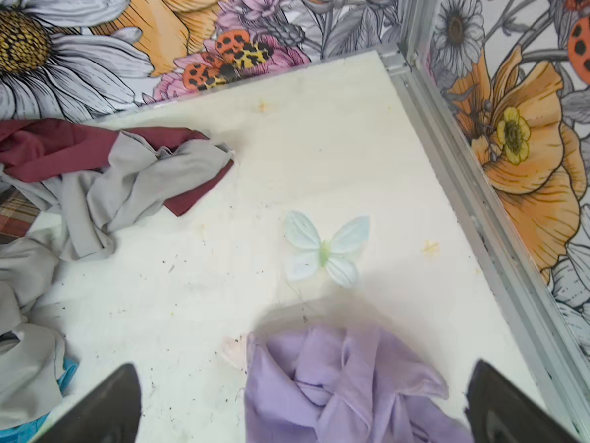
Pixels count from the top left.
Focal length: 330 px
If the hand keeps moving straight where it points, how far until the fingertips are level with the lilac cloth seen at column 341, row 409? Estimated 8.6 centimeters.
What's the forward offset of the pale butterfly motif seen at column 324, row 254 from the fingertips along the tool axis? Approx. 26.2 centimeters.
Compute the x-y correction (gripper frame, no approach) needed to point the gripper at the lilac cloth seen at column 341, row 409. The sideways and vertical offset from the gripper's axis to the lilac cloth seen at column 341, row 409 is 2.9 centimeters to the right and 15.1 centimeters down.
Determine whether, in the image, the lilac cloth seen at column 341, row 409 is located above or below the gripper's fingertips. In the image, the lilac cloth seen at column 341, row 409 is below the gripper's fingertips.
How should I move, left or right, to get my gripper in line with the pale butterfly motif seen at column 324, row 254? I'd say right.
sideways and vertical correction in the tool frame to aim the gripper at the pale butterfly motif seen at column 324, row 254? Move the gripper 2.9 centimeters to the right and 15.6 centimeters down.
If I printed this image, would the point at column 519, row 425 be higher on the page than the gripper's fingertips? No.
